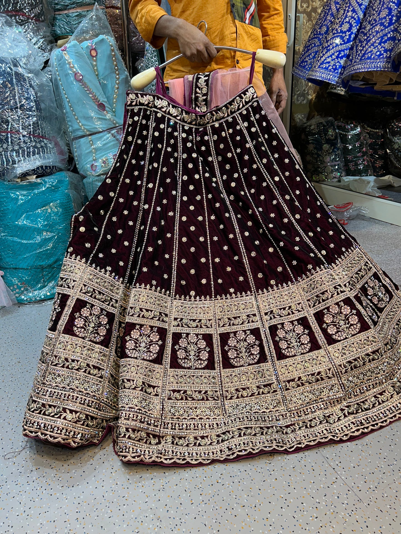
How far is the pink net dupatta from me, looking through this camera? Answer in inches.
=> 47.1 inches.
